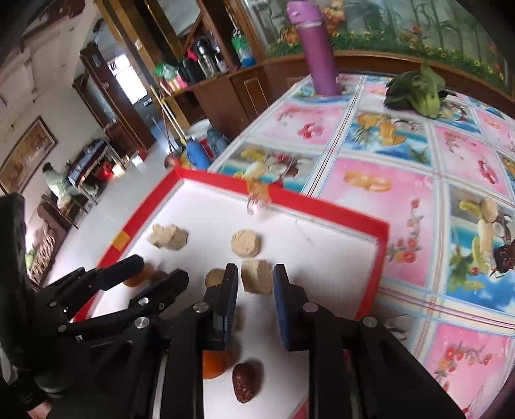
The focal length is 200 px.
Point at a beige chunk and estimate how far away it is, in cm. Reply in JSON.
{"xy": [256, 274], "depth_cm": 13.6}
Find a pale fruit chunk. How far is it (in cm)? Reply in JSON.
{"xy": [170, 238], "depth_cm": 18.5}
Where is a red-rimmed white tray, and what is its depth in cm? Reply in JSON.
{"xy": [331, 249], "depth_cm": 15.2}
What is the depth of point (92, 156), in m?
2.328
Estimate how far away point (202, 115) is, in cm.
185.7
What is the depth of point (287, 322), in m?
0.071
